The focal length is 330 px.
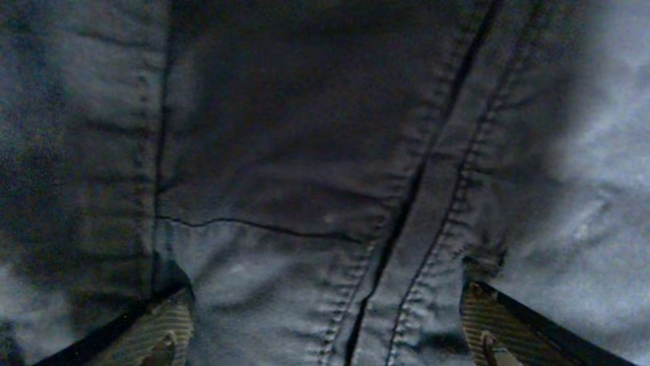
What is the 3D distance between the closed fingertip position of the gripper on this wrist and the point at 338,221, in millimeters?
23

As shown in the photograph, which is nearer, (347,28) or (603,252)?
(347,28)

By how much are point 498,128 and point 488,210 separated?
0.03m

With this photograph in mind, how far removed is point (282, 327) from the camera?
10.4cm

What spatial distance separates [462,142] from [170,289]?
91 millimetres

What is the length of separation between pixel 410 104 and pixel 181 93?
0.203 feet

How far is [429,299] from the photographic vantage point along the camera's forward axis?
0.348 ft

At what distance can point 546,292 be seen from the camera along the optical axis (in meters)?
0.11

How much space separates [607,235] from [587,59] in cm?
5.7

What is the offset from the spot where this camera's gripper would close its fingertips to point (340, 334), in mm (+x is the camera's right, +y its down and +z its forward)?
(5, 16, 13)

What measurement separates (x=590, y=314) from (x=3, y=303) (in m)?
0.18

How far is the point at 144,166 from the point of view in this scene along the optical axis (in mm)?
89

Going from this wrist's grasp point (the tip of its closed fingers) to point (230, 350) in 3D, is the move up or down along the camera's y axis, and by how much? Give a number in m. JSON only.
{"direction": "down", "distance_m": 0.019}

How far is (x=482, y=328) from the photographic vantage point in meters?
0.09

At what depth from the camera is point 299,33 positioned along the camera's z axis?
0.271 ft

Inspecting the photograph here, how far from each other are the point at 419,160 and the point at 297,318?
6.2 centimetres

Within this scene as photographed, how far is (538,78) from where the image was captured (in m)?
0.09

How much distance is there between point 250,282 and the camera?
0.320ft

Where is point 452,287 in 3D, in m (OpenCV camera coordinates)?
(0.040, 0.033, 0.105)

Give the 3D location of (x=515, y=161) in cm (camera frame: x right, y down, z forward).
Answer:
(5.7, -0.7, 10.0)

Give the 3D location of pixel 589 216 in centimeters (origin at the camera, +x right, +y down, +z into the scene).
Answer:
(8.4, 1.0, 10.4)

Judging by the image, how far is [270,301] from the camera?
0.10 metres

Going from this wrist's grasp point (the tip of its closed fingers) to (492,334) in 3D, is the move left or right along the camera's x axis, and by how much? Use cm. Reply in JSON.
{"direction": "right", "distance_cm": 4.3}

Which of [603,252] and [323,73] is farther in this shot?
[603,252]
